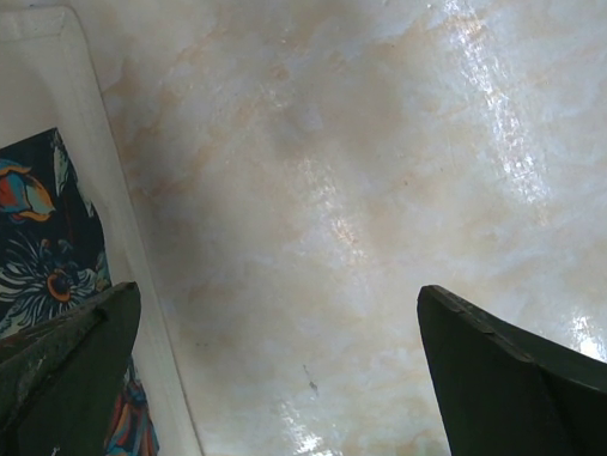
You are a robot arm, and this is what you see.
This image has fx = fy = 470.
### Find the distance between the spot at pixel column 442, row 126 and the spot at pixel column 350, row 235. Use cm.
7.4 centimetres.

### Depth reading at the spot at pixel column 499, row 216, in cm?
24.2 centimetres.

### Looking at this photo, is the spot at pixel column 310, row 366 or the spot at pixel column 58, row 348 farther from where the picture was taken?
The spot at pixel column 310, row 366.

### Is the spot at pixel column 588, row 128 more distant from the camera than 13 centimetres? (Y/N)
Y.

